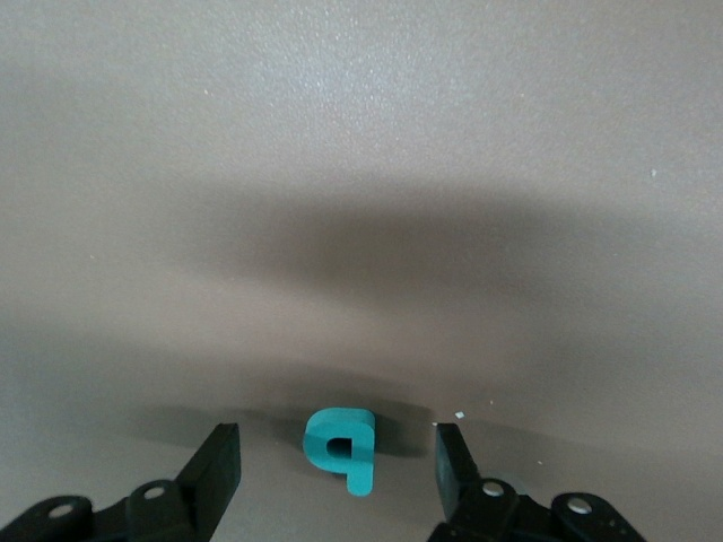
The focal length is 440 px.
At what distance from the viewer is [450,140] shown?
13.1 cm

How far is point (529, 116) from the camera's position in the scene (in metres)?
0.128

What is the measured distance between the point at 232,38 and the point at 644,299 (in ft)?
0.496

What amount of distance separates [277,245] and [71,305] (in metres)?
0.078

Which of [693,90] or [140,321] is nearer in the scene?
[693,90]

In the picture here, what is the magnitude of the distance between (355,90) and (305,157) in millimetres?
25

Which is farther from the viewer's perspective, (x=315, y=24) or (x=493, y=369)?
(x=493, y=369)

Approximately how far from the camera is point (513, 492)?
110mm

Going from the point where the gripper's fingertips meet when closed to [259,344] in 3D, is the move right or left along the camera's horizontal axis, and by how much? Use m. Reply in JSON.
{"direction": "left", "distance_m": 0.026}

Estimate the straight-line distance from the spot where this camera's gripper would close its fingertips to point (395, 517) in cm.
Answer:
3.9

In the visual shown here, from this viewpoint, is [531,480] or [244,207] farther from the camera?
[531,480]

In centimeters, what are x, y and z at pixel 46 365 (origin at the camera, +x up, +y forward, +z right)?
(-3.3, 15.9, -11.7)

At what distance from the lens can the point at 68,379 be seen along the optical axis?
0.160 m

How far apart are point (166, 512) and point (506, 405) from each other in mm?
110

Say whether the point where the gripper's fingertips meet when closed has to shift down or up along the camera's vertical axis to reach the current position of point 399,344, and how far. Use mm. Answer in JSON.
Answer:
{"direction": "up", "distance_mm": 39}

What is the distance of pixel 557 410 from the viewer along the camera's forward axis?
0.153m

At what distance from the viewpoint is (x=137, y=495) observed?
0.109 m

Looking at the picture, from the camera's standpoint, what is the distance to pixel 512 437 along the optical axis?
0.157m

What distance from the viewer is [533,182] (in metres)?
0.133

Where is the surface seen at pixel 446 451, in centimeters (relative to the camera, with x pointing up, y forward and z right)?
(-5.4, 13.3, 2.5)

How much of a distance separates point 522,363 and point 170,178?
131 millimetres

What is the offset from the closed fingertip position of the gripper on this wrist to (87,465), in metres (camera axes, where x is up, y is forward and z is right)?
(-0.012, 0.006, -0.099)

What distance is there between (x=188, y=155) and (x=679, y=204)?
152mm

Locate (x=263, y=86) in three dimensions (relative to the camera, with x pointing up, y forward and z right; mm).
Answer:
(57, 130, -30)

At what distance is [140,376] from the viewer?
0.519ft
